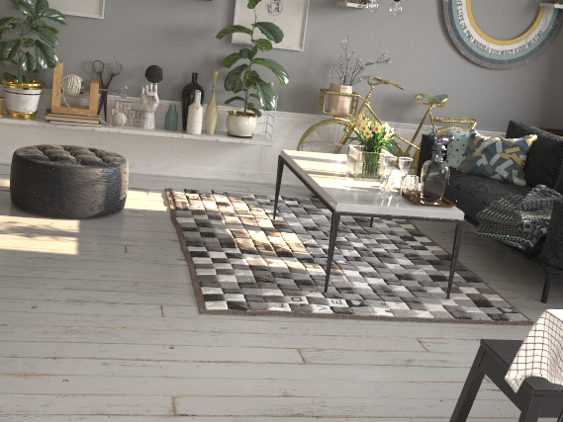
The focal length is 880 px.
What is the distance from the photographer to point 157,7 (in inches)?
263

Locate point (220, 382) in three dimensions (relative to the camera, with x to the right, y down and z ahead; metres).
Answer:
(-0.24, 0.68, 3.45)

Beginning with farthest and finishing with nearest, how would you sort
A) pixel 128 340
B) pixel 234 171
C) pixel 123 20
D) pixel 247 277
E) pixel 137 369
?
pixel 234 171, pixel 123 20, pixel 247 277, pixel 128 340, pixel 137 369

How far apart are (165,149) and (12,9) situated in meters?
1.53

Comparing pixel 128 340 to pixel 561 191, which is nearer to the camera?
pixel 128 340

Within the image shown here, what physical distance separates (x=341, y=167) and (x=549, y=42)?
9.53ft

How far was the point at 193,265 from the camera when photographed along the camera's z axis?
15.8 feet

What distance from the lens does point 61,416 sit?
120 inches

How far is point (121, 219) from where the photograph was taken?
5568 millimetres

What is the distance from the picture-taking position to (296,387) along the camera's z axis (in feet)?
11.4

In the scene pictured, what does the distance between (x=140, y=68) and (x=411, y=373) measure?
12.7ft

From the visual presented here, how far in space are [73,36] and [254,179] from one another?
5.88 feet

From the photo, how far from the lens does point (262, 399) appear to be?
3.35 metres

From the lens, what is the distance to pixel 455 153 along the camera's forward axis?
6578 millimetres

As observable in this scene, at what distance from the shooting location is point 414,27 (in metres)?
7.11

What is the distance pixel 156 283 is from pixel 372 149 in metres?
1.52

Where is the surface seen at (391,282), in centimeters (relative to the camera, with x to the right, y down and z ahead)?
(62, 40, 493)

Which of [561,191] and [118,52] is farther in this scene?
[118,52]

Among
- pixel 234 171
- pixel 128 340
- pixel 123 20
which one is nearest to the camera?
pixel 128 340

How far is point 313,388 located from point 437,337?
95cm

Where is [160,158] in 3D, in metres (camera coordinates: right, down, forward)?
(-0.96, -0.42, 6.97)

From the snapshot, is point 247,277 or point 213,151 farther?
point 213,151

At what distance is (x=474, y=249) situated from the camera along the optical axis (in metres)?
5.90
